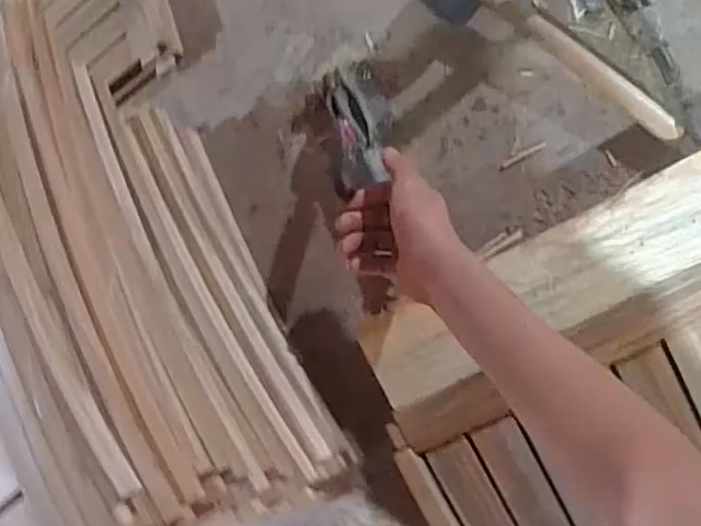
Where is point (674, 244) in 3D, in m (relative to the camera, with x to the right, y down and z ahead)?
(0.277, -0.019, 0.534)

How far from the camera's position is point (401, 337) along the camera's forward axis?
63.3 centimetres

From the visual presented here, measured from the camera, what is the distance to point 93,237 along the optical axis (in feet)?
1.557

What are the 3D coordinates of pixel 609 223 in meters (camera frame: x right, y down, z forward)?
(0.223, -0.036, 0.557)

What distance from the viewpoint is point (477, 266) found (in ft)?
1.494

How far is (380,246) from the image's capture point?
569 mm

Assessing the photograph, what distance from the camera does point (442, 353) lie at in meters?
0.618

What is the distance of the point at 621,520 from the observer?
33.6 centimetres

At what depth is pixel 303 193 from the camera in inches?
29.05

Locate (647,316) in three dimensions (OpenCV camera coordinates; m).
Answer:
(0.259, 0.046, 0.550)

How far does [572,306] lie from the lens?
572 mm

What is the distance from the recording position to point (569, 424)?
14.45 inches
